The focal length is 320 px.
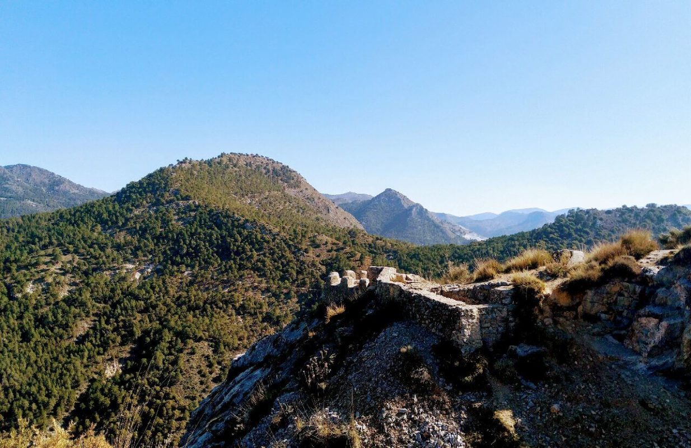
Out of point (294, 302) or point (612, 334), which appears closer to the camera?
point (612, 334)

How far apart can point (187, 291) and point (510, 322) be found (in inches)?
2407

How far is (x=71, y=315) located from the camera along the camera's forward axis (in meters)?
52.5

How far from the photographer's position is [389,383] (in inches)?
305

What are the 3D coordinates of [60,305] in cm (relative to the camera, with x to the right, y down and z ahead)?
(-4966, 1421, 5494)

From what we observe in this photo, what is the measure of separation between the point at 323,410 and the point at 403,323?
3439 mm

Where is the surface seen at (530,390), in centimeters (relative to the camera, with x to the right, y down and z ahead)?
(393, 353, 671)

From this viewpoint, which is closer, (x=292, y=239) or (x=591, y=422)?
(x=591, y=422)

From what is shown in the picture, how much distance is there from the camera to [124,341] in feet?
158

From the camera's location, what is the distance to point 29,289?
2331 inches

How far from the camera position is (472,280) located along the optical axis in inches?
455

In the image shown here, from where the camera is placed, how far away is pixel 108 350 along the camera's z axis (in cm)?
4659

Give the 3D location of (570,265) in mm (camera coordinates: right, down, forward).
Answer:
(6847, 1270, 9594)

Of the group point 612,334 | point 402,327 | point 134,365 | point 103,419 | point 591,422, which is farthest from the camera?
point 134,365

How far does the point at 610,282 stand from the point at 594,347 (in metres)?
1.88

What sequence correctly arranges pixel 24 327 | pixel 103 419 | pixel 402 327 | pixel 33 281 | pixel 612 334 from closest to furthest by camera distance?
pixel 612 334 < pixel 402 327 < pixel 103 419 < pixel 24 327 < pixel 33 281

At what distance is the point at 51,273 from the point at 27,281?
142 inches

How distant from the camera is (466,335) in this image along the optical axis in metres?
8.01

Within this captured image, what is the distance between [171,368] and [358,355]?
129 feet

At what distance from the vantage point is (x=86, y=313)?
54031mm

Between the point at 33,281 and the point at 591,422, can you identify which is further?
the point at 33,281

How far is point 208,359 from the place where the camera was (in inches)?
1645

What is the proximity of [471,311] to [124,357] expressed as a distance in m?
54.3
